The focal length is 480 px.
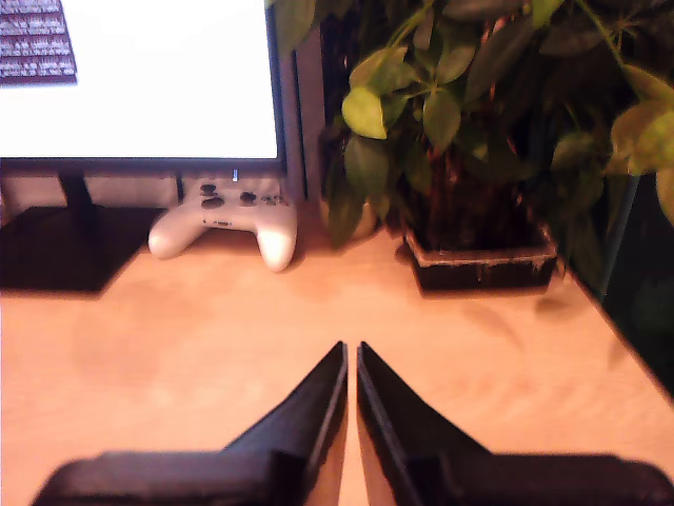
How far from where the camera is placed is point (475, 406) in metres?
0.320

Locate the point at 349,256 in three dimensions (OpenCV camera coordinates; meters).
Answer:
(0.006, 0.004, 0.477)

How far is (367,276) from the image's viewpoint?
0.449 meters

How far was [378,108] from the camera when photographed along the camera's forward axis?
35.8 cm

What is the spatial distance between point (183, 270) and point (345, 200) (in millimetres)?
173

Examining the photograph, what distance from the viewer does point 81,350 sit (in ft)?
1.239

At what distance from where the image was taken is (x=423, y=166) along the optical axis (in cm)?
39.2

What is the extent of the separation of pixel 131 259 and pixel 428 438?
465 mm

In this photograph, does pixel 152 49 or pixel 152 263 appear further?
pixel 152 263

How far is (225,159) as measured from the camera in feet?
1.337

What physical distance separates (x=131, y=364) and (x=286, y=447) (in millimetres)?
326

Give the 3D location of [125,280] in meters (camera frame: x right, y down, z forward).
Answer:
(-0.206, 0.027, 0.456)

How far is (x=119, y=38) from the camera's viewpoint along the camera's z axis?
1.202 ft

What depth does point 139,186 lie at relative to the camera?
598 mm

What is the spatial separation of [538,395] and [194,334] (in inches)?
10.30

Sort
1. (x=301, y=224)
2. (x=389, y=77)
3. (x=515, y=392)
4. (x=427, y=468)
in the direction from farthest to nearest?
(x=301, y=224) > (x=389, y=77) > (x=515, y=392) > (x=427, y=468)

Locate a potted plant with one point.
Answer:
(480,159)

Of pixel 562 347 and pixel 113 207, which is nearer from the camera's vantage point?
pixel 562 347
